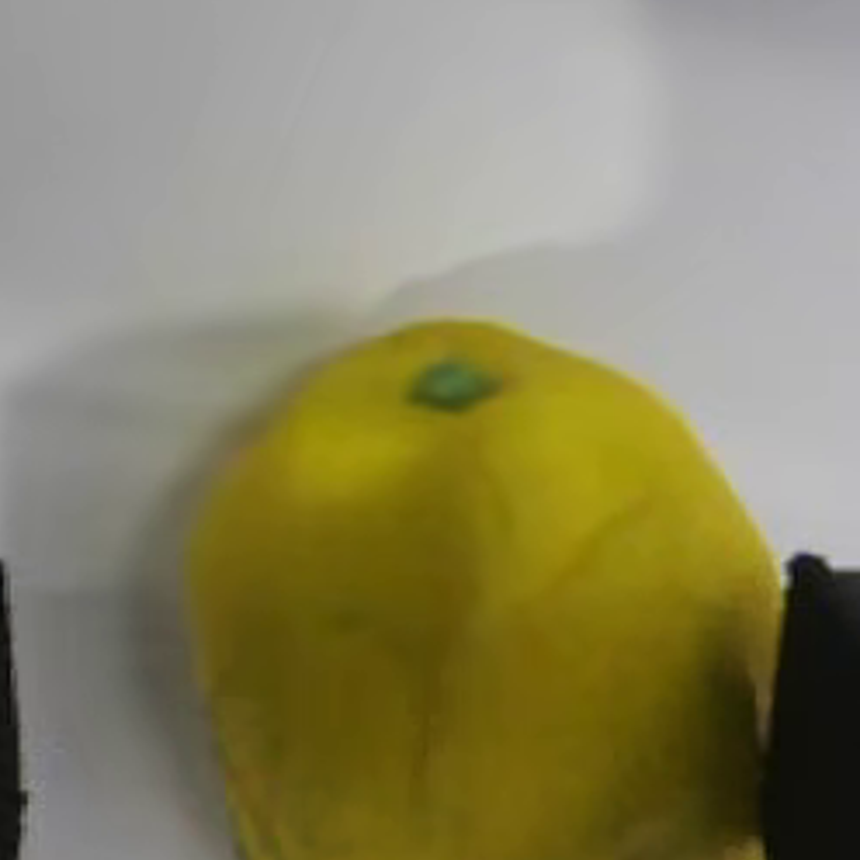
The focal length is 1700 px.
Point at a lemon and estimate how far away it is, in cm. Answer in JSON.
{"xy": [487, 598], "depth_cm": 11.2}
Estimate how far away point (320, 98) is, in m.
0.146
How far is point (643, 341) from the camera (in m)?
0.167
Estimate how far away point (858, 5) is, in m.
0.170
